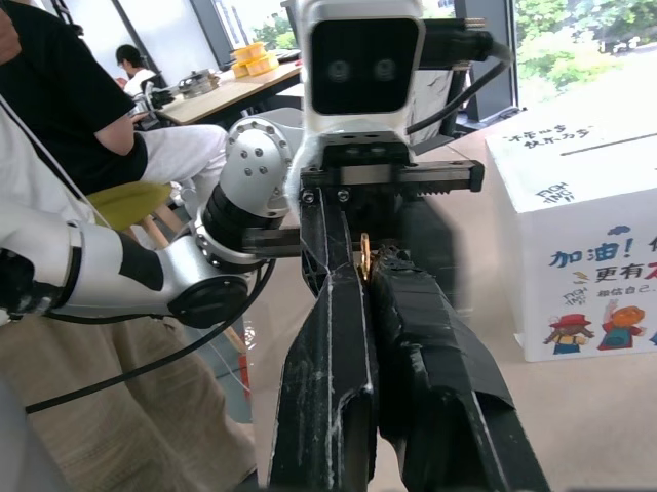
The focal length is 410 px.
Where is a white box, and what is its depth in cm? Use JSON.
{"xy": [576, 187], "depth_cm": 26.0}
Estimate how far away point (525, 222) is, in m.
0.266
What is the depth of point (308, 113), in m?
0.168
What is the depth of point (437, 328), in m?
0.065
